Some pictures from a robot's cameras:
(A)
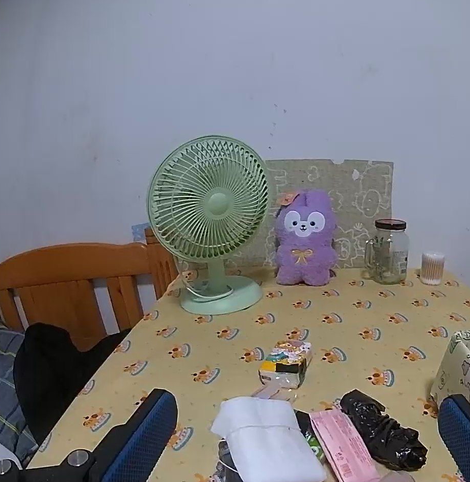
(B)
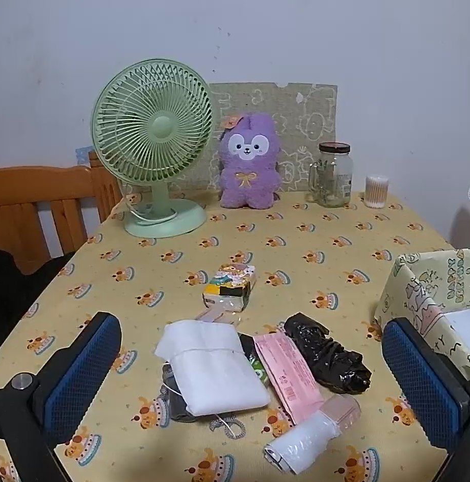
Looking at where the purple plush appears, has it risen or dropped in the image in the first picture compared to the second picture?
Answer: dropped
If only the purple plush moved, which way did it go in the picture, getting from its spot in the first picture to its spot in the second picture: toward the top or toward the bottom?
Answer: toward the top
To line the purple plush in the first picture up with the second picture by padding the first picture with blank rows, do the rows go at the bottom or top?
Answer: bottom
